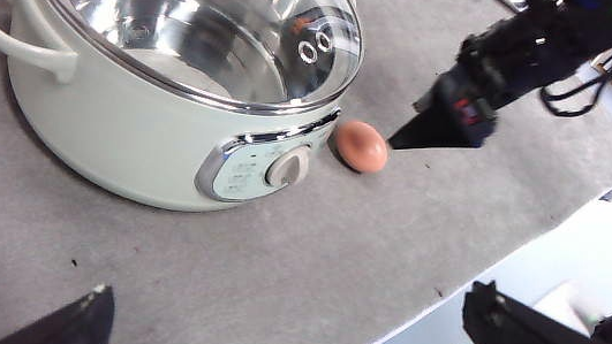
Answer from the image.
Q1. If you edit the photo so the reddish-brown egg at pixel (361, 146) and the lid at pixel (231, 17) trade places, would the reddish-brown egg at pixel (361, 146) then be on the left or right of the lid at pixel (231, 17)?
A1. left

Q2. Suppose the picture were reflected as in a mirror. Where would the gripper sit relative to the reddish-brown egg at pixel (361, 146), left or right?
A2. right

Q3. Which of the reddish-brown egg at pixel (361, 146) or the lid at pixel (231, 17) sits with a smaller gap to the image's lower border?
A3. the reddish-brown egg

